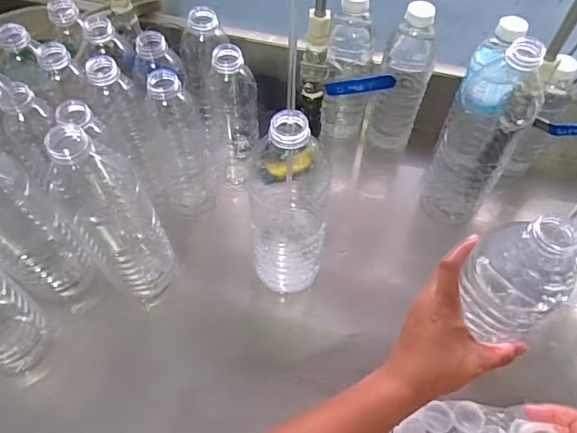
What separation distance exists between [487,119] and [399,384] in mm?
351

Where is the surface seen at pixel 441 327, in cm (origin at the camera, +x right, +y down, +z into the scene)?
(12.9, 9.4, 40.9)

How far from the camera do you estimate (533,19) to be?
633 mm

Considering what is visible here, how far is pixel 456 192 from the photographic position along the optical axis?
0.625 meters

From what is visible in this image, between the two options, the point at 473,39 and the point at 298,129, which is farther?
the point at 473,39

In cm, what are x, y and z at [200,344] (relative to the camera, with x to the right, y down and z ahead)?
(-11.8, 17.1, 64.6)

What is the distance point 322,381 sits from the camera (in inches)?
20.57

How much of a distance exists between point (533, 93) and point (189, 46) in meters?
0.390

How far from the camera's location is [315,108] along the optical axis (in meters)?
0.660

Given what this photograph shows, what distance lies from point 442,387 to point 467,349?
0.123 feet

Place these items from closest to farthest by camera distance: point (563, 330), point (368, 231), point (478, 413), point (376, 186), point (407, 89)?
point (478, 413) < point (563, 330) < point (407, 89) < point (376, 186) < point (368, 231)

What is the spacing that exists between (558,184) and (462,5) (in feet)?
0.959

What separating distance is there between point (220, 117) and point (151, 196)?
139 millimetres

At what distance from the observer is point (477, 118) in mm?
589

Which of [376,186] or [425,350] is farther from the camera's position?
[376,186]

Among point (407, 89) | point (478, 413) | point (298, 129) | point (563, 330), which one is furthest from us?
point (407, 89)

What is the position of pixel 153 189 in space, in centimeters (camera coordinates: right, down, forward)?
(-17.6, -3.5, 63.1)

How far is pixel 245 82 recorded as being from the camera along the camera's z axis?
52.7cm

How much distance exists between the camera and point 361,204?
859mm

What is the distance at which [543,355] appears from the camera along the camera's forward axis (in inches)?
21.67

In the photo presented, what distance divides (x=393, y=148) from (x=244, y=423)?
0.419 m

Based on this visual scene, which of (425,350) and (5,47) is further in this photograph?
(5,47)

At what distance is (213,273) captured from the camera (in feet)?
2.176
